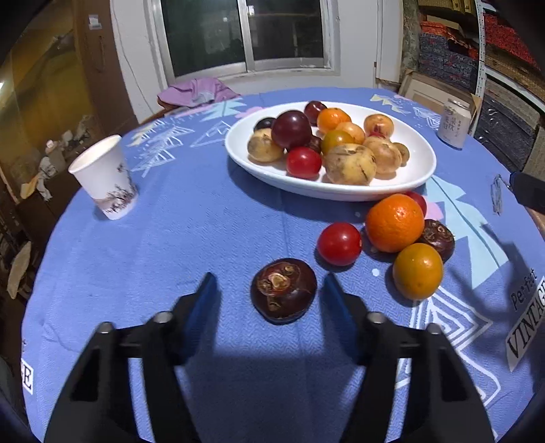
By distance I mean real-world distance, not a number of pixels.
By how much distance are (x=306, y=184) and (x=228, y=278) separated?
8.8 cm

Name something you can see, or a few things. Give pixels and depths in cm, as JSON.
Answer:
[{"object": "red tomato", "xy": [339, 243], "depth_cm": 12.7}, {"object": "white plate", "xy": [258, 170], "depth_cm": 16.6}, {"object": "dark brown round fruit", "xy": [283, 290], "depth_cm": 10.9}, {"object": "paper cup", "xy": [105, 177], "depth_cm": 16.8}, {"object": "yellow-orange fruit", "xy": [418, 271], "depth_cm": 10.0}]

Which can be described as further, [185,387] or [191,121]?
[191,121]

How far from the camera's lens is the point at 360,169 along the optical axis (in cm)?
15.3

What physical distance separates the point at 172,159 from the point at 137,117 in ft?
4.017

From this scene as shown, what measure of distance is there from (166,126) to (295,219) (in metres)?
0.412

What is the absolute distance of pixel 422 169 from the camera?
0.176m

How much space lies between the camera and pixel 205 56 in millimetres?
1008

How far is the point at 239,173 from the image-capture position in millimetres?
233

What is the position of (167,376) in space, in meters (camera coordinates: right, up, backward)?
(-0.030, -0.044, -0.044)

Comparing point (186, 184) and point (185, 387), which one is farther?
point (186, 184)

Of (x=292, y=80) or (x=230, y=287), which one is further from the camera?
(x=292, y=80)

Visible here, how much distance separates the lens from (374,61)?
3.282 feet

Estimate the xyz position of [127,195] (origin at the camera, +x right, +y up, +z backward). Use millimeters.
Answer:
(-166, 35, -203)

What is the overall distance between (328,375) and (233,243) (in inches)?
4.71

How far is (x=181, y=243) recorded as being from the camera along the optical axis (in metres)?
0.171

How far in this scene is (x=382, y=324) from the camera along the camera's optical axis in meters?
0.067

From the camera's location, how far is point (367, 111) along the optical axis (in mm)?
280
